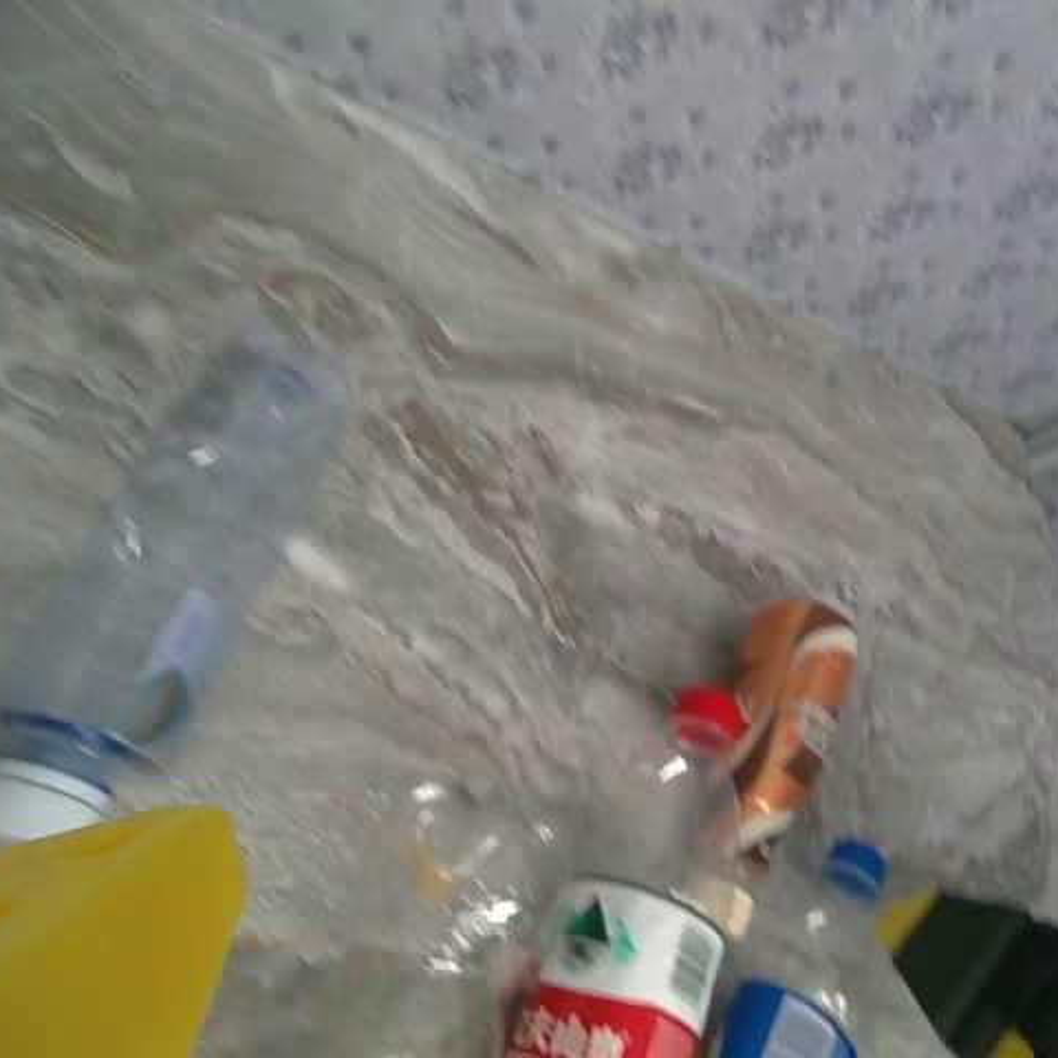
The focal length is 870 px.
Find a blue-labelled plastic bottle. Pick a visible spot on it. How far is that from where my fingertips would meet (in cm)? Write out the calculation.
Where the fingertips would meet: at (668, 855), depth ~ 9.3 cm
Blue-labelled plastic bottle: at (100, 684), depth ~ 28.3 cm
Ahead = object depth - fingertip depth = 28.3 - 9.3 = 19.0 cm
Right of the fingertips ~ -18.5 cm
Down from the fingertips ~ 1.6 cm
Straight-line distance = sqrt(ahead**2 + right**2 + down**2) = sqrt(19.0**2 + (-18.5)**2 + 1.6**2) = 26.6 cm
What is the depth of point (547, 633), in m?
0.405
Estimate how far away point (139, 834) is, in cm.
8.2
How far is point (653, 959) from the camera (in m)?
0.312
